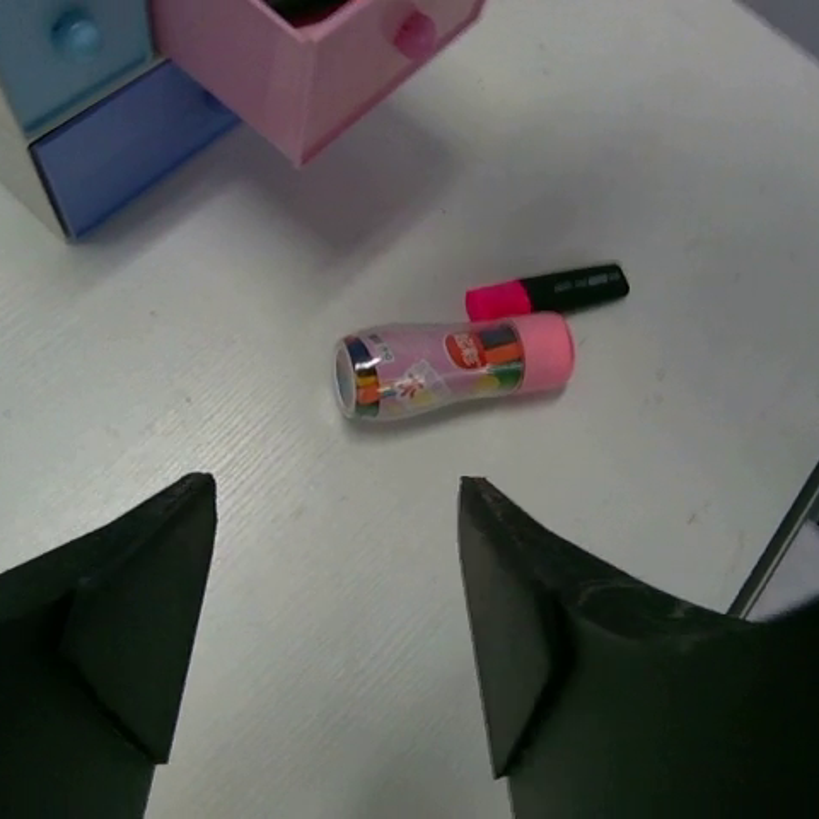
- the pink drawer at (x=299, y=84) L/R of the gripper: Left.
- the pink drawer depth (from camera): 268mm.
